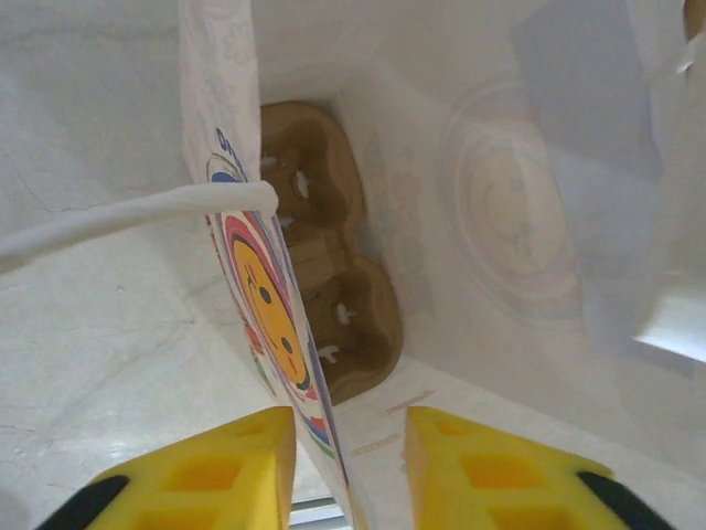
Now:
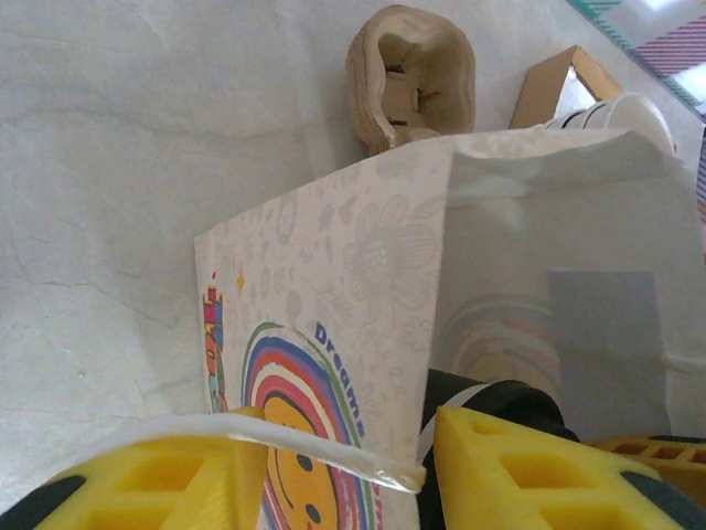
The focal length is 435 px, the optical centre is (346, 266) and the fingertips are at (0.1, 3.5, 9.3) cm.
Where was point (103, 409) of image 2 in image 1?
[150, 317]
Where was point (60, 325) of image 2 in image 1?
[88, 247]
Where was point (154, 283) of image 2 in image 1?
[163, 191]
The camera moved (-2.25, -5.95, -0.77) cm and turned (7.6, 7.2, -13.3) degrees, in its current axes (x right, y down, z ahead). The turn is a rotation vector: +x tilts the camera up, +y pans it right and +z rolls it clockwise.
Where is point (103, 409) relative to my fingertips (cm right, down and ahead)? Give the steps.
Same point in image 1: (150, 317)
Lens distortion: small
Corrected for the turn = (150, 317) rotated by (-7.6, -7.2, 13.3) degrees = (62, 324)
Parallax in y = 324 - 409 = -85 px
Pixels from centre = 324 - 266 = 58 px
Depth = (focal length × move down - pixels from centre × move ahead) / parallax = (435 × (-5.95) - 58 × (-0.77)) / (-85) = (-2588.25 - (-44.66)) / (-85) = -2543.59 / (-85) = 29.9 cm
Right of the camera ≈ -16.9 cm
Down from the camera ≈ 10.0 cm
From the fingertips = (right, down, depth) - fingertips = (-16.9, 10.0, 29.9) - (0.1, 3.5, 9.3) = (-17.0, 6.5, 20.6) cm
Between the fingers? no
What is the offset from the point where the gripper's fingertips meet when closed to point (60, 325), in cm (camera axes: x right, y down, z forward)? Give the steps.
Same point in image 1: (88, 247)
Lens distortion: small
Corrected for the turn = (88, 247) rotated by (-7.6, -7.2, 13.3) degrees = (16, 235)
Parallax in y = 235 - 325 = -90 px
Pixels from centre = 235 - 266 = -31 px
Depth = (focal length × move down - pixels from centre × move ahead) / parallax = (435 × (-5.95) - (-31) × (-0.77)) / (-90) = (-2588.25 - 23.87) / (-90) = -2612.12 / (-90) = 29.0 cm
Right of the camera ≈ -19.4 cm
Down from the camera ≈ 4.0 cm
From the fingertips = (right, down, depth) - fingertips = (-19.4, 4.0, 29.0) - (0.1, 3.5, 9.3) = (-19.5, 0.5, 19.7) cm
Between the fingers? no
